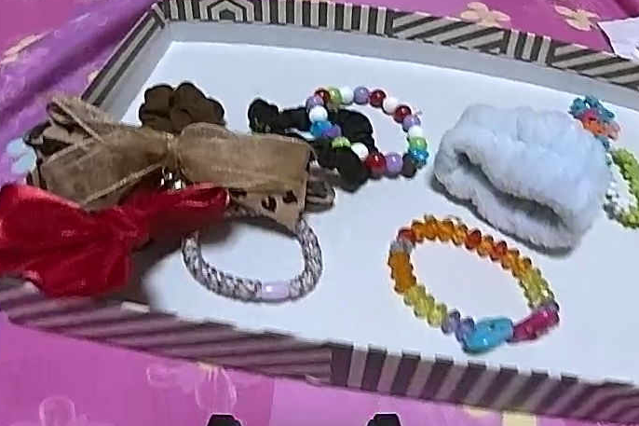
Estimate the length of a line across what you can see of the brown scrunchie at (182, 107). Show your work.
Real size: about 4.3 cm
Edges: (138, 111), (222, 105)
Size in pixels = sqrt((222 - 138)^2 + (111 - 105)^2) = 84 px
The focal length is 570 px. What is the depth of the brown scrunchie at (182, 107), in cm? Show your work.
Distance = focal length * real size / size in pixels = 570 * 4.3 / 84 = 29.2 cm
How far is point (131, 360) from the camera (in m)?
0.222
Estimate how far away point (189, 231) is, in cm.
23.9
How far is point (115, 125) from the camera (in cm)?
22.7
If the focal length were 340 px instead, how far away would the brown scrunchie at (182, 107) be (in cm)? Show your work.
Distance = focal length * real size / size in pixels = 340 * 4.3 / 84 = 17.4 cm
